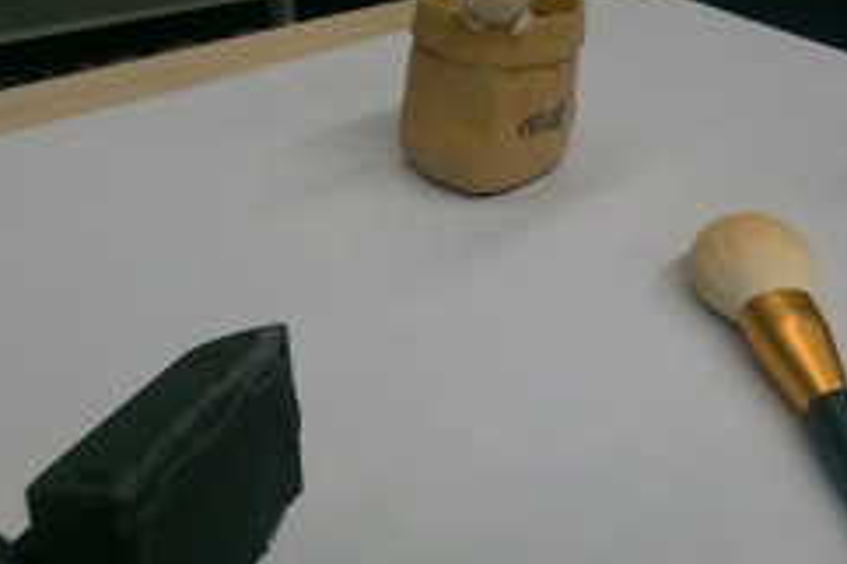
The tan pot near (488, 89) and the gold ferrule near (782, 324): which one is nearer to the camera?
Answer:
gold ferrule
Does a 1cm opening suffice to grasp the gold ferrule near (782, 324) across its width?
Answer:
No
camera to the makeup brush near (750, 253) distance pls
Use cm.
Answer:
28
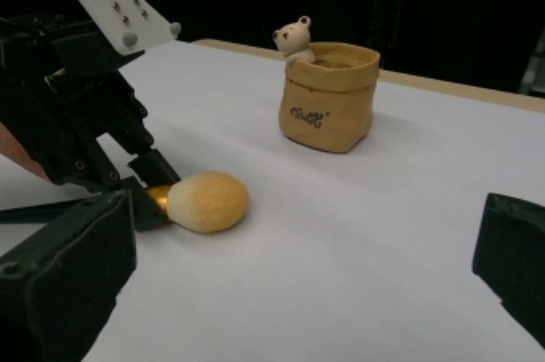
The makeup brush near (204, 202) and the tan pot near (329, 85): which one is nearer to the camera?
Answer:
makeup brush
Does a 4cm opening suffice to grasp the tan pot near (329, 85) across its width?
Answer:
No
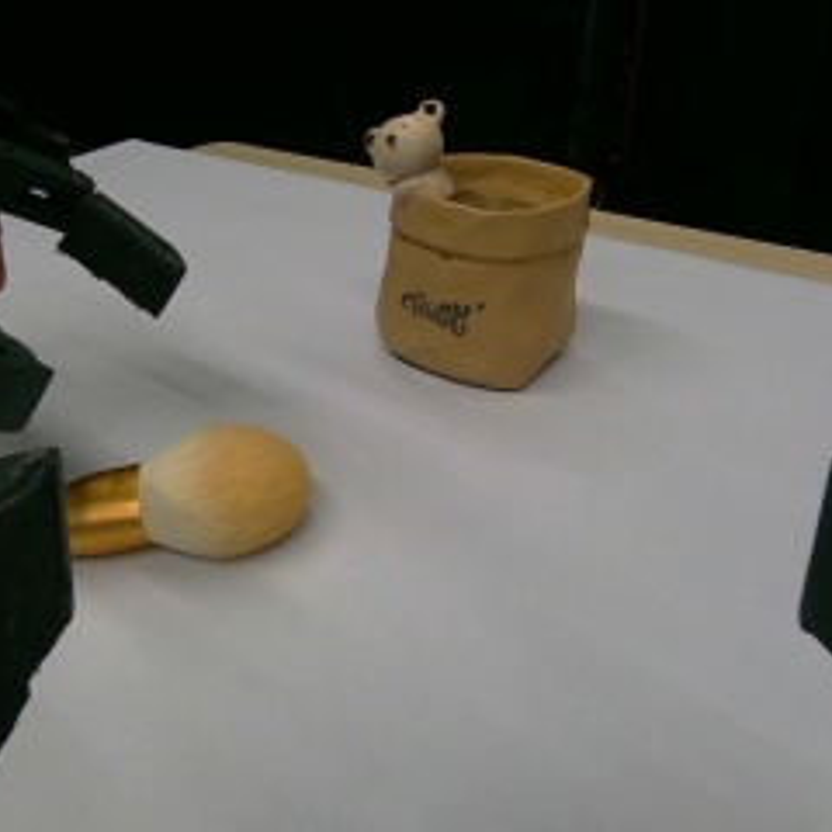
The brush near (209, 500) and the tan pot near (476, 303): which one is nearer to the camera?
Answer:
brush
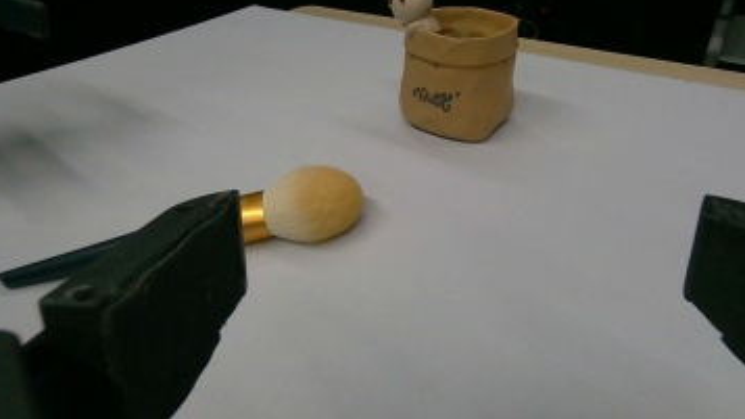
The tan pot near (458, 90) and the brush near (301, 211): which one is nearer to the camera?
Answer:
brush
